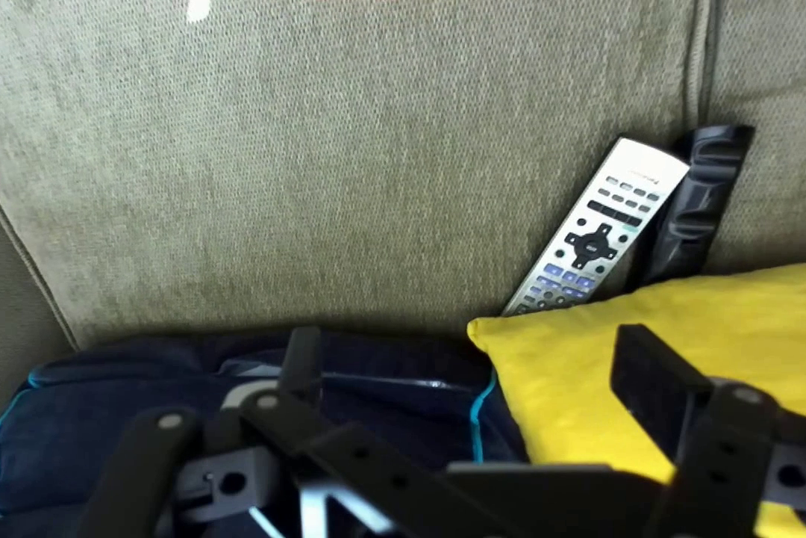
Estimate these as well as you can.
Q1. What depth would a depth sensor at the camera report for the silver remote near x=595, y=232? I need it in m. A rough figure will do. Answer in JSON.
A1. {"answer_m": 0.37}

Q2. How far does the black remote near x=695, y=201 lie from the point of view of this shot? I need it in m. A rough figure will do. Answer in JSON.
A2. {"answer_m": 0.36}

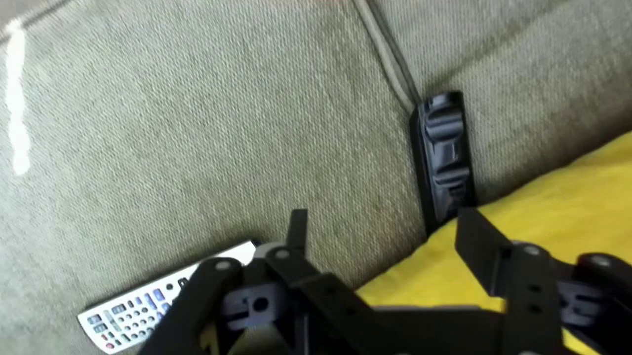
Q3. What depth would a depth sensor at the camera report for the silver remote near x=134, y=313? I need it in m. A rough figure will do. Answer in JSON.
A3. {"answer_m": 0.33}

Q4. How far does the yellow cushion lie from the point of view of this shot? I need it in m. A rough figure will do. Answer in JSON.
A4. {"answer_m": 0.25}

